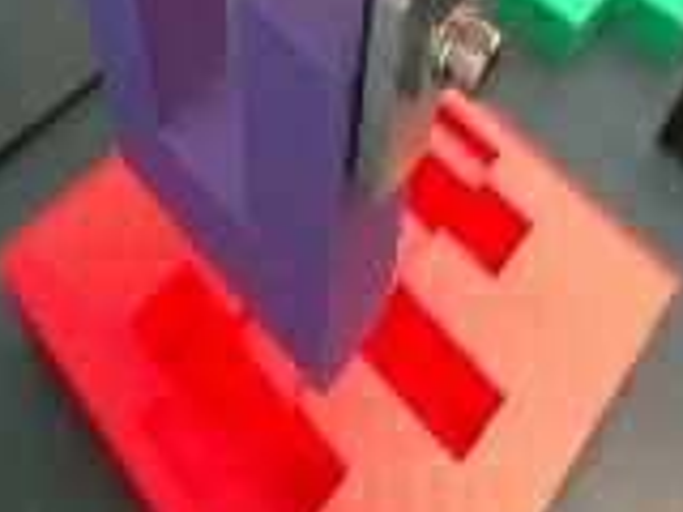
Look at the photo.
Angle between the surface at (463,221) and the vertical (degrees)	1
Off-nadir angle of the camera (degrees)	35
